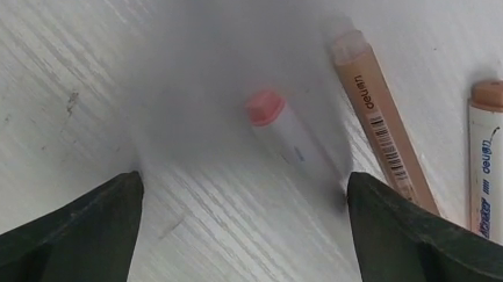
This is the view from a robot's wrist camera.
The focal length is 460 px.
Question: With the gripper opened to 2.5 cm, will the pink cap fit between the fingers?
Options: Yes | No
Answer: Yes

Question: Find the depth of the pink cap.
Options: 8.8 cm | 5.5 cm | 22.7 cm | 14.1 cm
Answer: 14.1 cm

